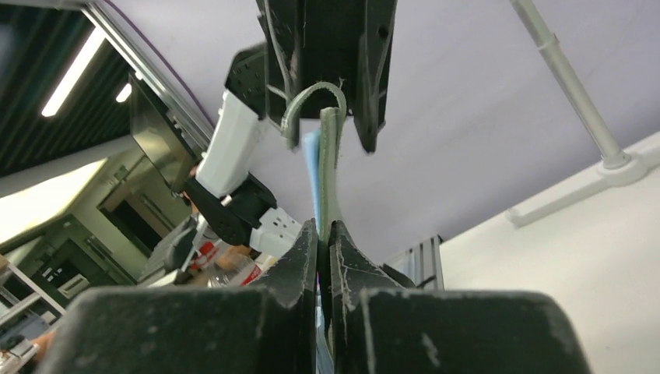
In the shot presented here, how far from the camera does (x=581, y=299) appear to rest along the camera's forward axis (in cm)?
42.3

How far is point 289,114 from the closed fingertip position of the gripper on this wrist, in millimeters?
65

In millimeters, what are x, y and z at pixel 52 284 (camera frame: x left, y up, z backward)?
(3399, -1190, -4110)

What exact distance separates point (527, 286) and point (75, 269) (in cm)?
522.7

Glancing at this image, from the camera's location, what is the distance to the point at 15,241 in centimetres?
400.8

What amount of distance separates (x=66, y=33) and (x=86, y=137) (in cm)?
180.7

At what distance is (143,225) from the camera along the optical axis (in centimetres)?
459.2

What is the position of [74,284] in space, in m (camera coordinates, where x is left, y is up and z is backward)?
(3.207, -1.219, -4.210)

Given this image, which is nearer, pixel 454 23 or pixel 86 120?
pixel 454 23

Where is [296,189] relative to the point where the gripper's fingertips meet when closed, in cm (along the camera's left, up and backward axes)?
(7.5, 1.3, -67.8)

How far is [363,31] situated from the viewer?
0.703 feet

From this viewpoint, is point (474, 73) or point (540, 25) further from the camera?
point (474, 73)

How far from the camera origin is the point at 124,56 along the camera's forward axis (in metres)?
0.764

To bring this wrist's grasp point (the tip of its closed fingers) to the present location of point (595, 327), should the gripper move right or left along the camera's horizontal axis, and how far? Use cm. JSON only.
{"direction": "right", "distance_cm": 31.0}

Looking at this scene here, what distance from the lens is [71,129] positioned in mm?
3638

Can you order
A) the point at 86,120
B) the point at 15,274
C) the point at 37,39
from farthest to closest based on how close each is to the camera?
the point at 86,120
the point at 15,274
the point at 37,39

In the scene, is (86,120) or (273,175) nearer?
(273,175)

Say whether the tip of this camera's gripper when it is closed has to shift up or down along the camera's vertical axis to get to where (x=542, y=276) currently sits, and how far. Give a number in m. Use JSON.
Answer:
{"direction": "down", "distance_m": 0.113}

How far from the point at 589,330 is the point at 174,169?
808 mm

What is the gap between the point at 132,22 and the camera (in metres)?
0.756

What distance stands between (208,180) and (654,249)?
578 millimetres

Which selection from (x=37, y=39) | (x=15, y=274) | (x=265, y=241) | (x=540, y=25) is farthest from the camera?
(x=15, y=274)

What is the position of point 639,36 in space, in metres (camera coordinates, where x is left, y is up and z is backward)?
(-0.514, 0.251, -0.553)

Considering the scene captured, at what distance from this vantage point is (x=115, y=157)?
4521mm

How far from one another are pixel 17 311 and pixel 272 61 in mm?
3691

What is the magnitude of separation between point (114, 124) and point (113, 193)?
38.52 inches

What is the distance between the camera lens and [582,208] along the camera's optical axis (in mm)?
543
